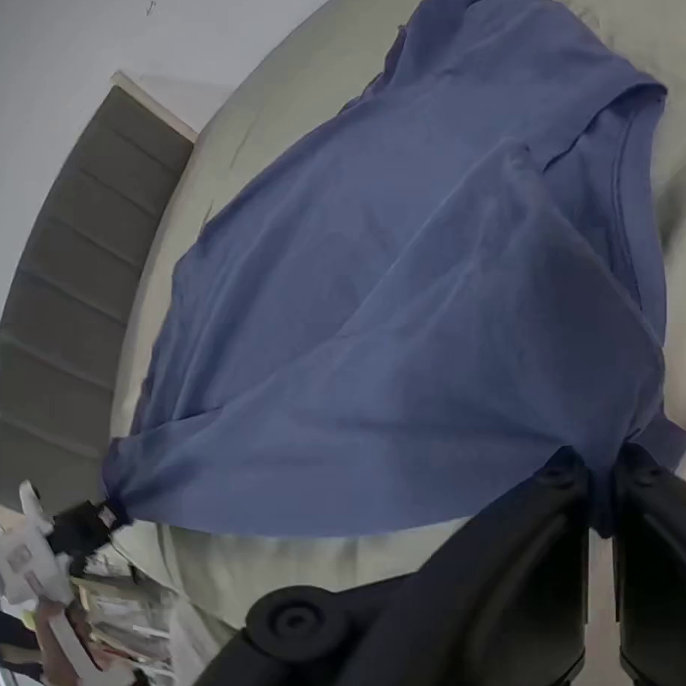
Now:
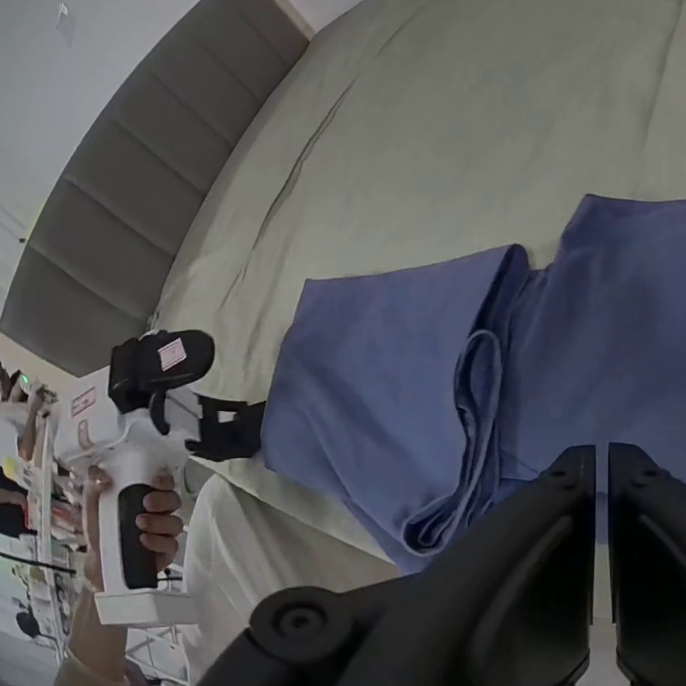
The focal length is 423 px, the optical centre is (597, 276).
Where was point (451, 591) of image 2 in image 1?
on the gripper
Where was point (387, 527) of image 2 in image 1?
hidden
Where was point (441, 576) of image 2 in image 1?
on the gripper
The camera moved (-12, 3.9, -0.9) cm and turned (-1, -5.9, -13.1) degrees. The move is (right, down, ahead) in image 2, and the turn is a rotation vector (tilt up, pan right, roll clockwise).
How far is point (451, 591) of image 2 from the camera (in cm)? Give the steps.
In image 1: it moves with the camera, so can't triangulate
Depth ≈ 5.0 cm
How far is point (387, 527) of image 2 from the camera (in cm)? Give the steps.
In image 1: hidden, so can't triangulate
Depth ≈ 18.6 cm
